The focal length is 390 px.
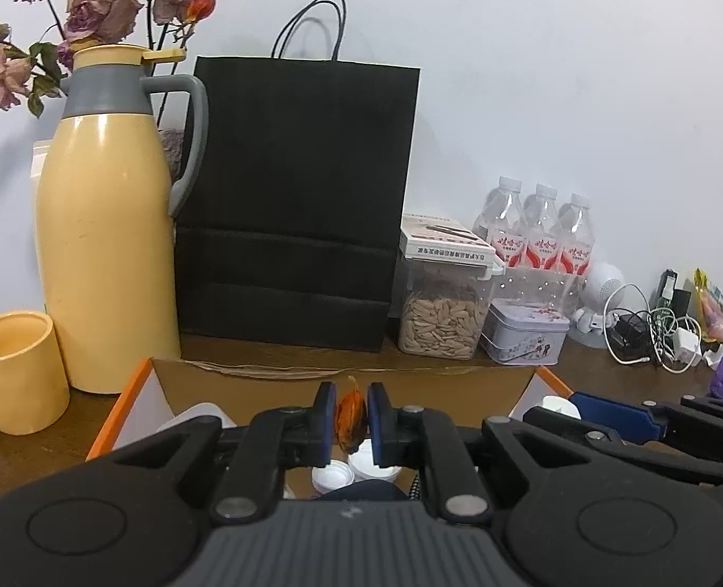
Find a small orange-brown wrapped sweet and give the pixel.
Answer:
(351, 411)

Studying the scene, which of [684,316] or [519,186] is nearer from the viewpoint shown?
[519,186]

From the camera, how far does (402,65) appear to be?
0.468 meters

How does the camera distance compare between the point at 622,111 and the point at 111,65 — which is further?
the point at 622,111

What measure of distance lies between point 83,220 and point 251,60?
252mm

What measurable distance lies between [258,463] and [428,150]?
510 mm

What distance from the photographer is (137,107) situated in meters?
0.271

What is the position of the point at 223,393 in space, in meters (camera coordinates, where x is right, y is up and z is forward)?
(-0.104, -0.075, 0.277)

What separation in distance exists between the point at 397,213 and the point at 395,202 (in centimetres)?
1.2

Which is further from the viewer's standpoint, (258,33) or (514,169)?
(514,169)

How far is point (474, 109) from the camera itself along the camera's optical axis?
0.495 meters

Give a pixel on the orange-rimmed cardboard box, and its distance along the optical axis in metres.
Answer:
(115, 417), 0.185 metres

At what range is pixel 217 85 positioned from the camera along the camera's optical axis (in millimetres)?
374

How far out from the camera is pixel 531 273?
0.528m

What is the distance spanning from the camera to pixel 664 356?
1.738 feet

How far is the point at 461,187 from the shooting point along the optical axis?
0.534 meters

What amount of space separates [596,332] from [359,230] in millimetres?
442

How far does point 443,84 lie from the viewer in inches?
18.94

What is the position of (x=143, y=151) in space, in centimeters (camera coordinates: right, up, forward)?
(-18.4, 12.1, 28.2)
